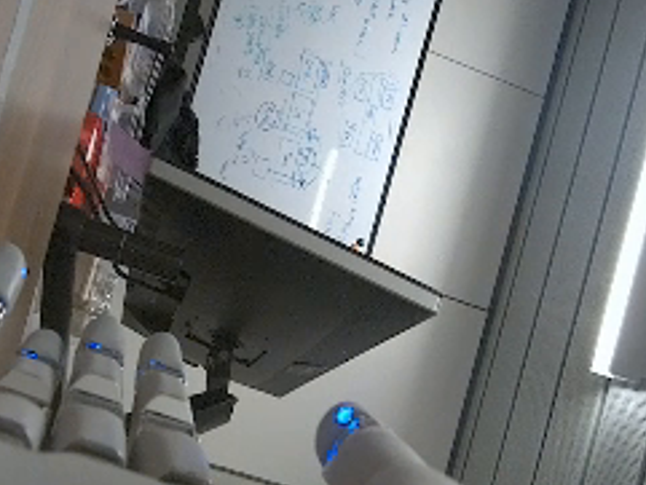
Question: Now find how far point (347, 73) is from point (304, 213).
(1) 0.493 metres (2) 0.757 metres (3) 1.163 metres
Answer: 1

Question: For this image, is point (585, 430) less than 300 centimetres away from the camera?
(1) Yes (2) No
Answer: 1

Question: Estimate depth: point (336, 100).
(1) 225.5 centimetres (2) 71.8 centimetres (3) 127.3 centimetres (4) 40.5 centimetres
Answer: 1

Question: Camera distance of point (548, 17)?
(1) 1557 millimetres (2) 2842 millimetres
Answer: 2

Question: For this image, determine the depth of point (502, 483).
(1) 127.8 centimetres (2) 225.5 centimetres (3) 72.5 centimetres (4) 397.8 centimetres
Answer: 2

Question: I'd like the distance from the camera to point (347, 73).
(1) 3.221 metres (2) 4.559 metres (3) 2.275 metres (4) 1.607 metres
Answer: 3

